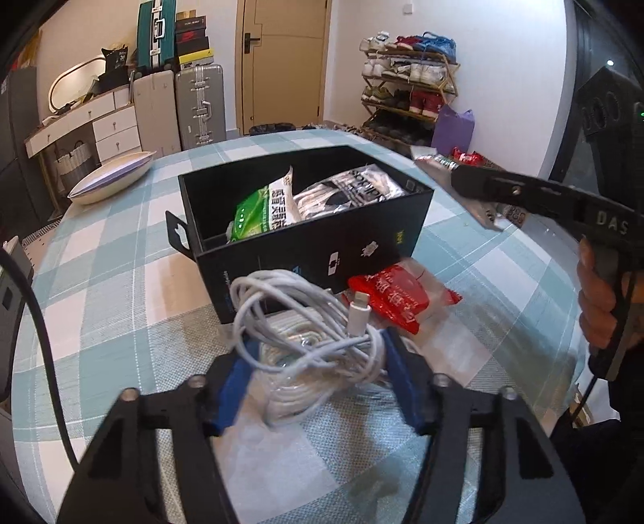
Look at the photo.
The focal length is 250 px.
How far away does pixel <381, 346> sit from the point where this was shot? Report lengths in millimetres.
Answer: Around 105 millimetres.
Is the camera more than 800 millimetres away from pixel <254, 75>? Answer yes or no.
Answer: Yes.
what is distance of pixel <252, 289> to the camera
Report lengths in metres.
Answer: Around 0.101 metres.
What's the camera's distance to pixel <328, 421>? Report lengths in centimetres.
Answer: Around 12.1 centimetres.
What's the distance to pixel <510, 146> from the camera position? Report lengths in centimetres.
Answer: Around 97.1 centimetres.
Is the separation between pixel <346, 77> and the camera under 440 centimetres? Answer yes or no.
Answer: Yes.
